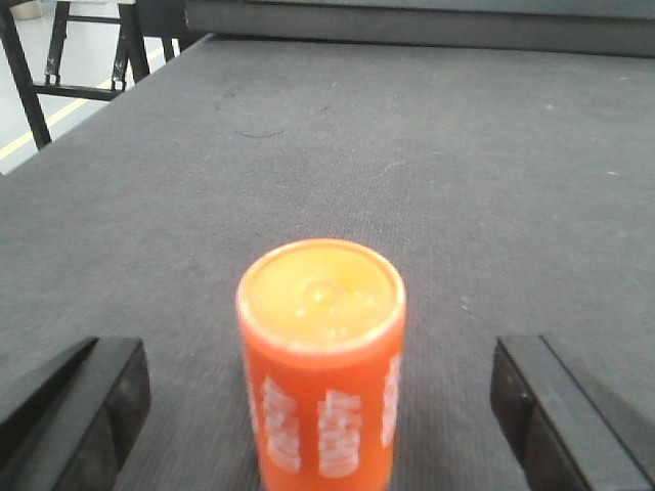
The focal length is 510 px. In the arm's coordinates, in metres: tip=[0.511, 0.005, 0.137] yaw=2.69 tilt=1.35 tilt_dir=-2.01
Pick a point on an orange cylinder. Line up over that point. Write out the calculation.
Orange cylinder: pixel (321, 302)
Spot straight below the gripper: (318, 350)
Error right in the picture: about 0.001 m
Error up in the picture: about 0.014 m
Picture right, in the arm's axes = (cos(yaw), sin(yaw)) = (cos(2.69), sin(2.69)) = (-0.900, 0.436)
Picture up, in the arm's axes = (-sin(yaw), cos(yaw)) = (-0.436, -0.900)
Move = error right * picture right + error up * picture up = 0.001 * (-0.900, 0.436) + 0.014 * (-0.436, -0.900) = (-0.007, -0.012) m
Goal = tip + move = (0.511, 0.005) + (-0.007, -0.012) = (0.504, -0.007) m
Length of the move = sqrt((-0.007)^2 + (-0.012)^2) = 0.014 m
Lined up to begin with (within 0.02 m)? 0.014 < 0.02, so yes
